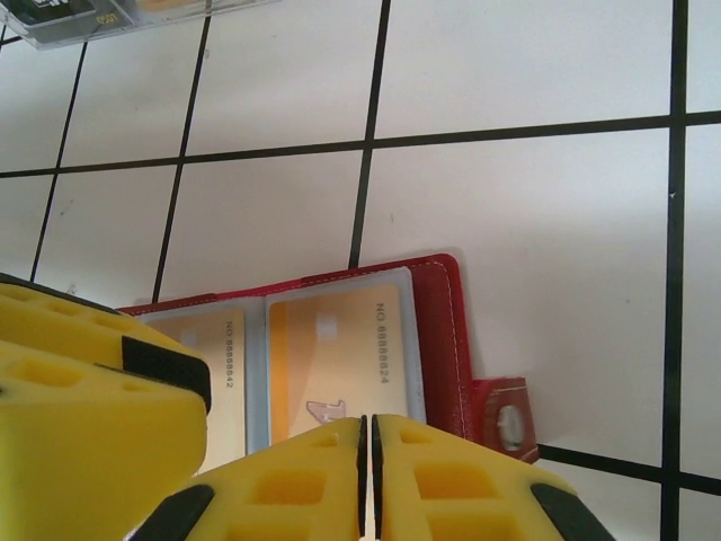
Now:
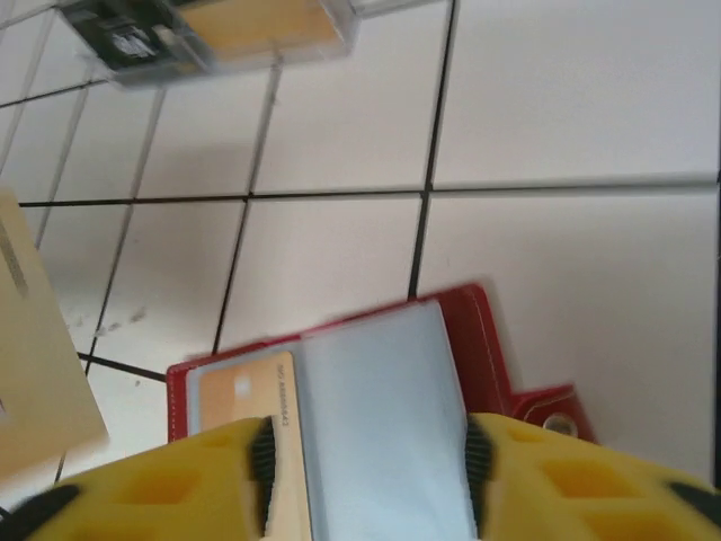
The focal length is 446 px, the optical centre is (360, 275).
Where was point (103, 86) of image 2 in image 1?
[18, 43]
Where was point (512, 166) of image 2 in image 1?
[454, 111]
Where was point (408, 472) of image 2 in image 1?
hidden
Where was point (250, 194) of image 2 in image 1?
[182, 156]
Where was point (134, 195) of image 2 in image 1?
[58, 163]
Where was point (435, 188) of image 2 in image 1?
[376, 138]
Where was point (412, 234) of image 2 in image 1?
[353, 189]
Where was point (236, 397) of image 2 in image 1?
hidden
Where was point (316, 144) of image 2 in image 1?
[250, 98]
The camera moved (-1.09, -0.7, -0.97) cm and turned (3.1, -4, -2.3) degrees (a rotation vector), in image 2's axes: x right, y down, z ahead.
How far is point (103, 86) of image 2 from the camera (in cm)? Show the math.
In image 1: (18, 43)
Lens distortion: small
Without the rotation = (18, 43) rotated by (-3.1, 4, 2.3) degrees = (81, 71)
Shift in x = 81 - 103 = -22 px
Pixels from centre = 81 - 360 = -279 px
Depth = (focal length * move right - pixels from centre * move ahead) / shift = (446 * (-1.09) - (-279) * (-0.97)) / (-22) = (-486.14 - 270.63) / (-22) = -756.77 / (-22) = 34.4 cm
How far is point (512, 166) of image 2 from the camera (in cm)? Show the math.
In image 1: (454, 111)
Lens distortion: small
Without the rotation = (454, 111) rotated by (-3.1, 4, 2.3) degrees = (491, 140)
Shift in y = 140 - 166 = -26 px
Pixels from centre = 140 - 275 = -135 px
Depth = (focal length * move down - pixels from centre * move ahead) / shift = (446 * (-0.7) - (-135) * (-0.97)) / (-26) = (-312.2 - 130.95) / (-26) = -443.15 / (-26) = 17.0 cm
